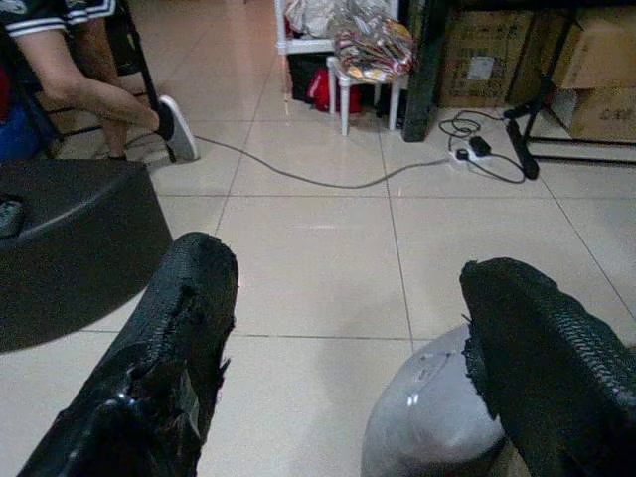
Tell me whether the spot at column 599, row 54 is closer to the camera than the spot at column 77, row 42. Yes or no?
No
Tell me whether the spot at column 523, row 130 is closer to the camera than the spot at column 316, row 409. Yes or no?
No
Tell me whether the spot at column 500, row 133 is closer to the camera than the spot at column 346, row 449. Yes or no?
No
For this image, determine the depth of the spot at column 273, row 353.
0.953 m
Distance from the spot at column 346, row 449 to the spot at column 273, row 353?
0.265 m
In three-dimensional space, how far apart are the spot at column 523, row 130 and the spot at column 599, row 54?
0.333 m
